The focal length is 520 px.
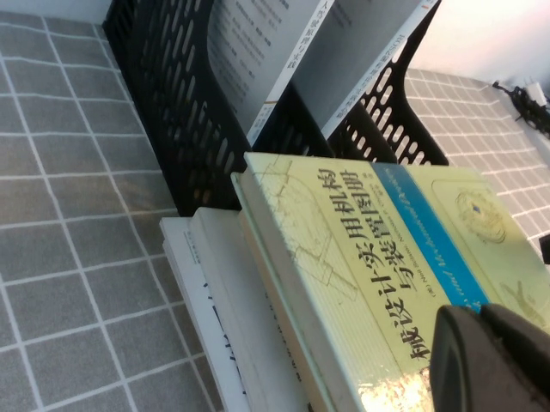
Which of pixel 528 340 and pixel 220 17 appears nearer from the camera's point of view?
pixel 528 340

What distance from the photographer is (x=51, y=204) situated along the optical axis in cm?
37.2

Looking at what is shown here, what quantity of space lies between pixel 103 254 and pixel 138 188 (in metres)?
0.076

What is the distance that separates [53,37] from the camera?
0.481 metres

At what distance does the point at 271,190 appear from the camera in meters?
0.329

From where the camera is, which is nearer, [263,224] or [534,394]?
[534,394]

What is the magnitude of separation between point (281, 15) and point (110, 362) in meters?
0.259

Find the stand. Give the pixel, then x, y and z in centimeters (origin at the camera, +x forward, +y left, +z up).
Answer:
[164, 95], at (46.4, 9.5, 10.5)

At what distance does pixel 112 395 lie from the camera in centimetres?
31.6

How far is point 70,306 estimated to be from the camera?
1.102 feet

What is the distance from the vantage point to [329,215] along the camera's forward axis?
1.127 ft

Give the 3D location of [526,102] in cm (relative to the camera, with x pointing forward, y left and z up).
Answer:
(124.5, -60.6, 26.3)

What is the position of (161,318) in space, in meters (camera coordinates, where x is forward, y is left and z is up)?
(0.366, 0.078, -0.075)

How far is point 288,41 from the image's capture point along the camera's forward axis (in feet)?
1.204

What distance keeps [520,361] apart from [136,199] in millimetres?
364

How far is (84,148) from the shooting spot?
0.420 m

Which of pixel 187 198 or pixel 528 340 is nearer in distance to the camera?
pixel 528 340

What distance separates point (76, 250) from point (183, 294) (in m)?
0.084

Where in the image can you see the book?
(369,241)
